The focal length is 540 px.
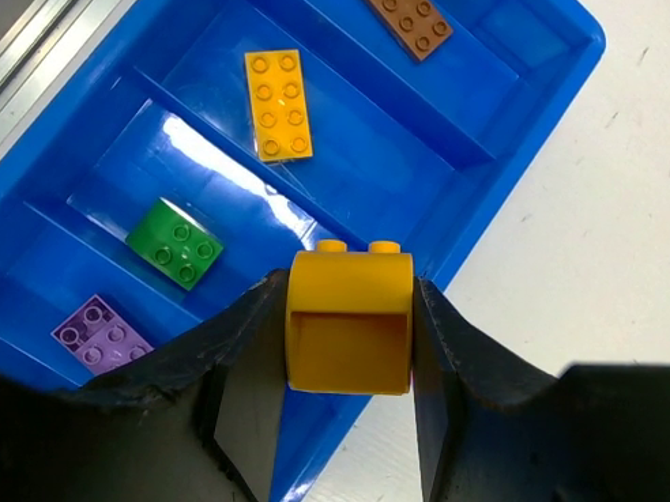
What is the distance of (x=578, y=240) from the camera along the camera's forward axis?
1.230 ft

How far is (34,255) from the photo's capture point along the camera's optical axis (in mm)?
307

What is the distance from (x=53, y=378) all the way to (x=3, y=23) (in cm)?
20.5

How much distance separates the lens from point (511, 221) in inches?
14.36

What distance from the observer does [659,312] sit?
1.280 feet

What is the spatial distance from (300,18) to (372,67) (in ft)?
0.161

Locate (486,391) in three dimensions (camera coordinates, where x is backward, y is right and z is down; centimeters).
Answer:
(-7.0, 2.0, 1.8)

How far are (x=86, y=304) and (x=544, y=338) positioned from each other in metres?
0.294

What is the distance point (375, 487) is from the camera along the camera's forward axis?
1.173 ft

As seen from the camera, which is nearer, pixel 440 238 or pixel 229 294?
pixel 440 238

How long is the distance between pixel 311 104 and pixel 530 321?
21.2cm

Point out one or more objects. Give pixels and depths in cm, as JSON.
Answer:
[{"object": "green brick", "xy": [173, 244], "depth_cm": 30.2}, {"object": "blue tray", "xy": [535, 25], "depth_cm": 29.7}, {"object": "brown brick", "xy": [402, 7], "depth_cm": 32.6}, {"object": "sorted yellow brick", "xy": [278, 104], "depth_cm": 30.6}, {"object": "purple brick", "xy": [100, 335], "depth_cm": 29.9}]

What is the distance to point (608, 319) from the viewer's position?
382mm

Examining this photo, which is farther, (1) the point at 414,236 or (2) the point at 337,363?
(1) the point at 414,236

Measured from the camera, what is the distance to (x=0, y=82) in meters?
0.311

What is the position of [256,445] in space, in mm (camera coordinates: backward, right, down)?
(-107, -15, 38)

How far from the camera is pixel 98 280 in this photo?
31.5 cm

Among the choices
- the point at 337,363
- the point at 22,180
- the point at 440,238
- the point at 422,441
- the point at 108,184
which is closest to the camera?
the point at 422,441
